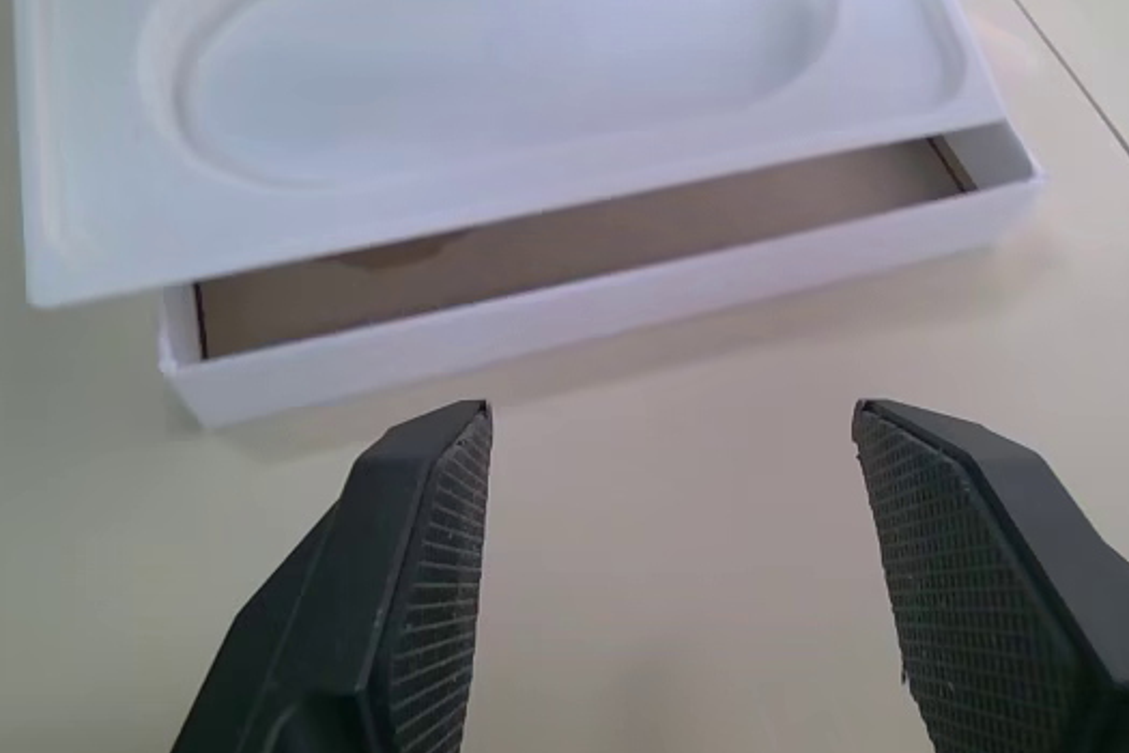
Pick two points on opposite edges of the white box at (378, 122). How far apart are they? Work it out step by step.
Real size ≈ 18.7 cm
Edges: (25, 171), (973, 41)
Apparent size = √((973 - 25)² + (171 - 41)²) = 957 px
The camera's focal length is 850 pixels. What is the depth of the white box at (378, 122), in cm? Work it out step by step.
Distance = focal length · real size / apparent size = 850 · 18.7 / 957 = 16.6 cm
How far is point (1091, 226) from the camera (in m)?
0.204
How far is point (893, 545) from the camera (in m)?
0.093
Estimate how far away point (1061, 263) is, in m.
0.197
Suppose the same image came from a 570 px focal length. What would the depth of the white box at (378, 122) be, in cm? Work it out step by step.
Distance = focal length · real size / apparent size = 570 · 18.7 / 957 = 11.1 cm
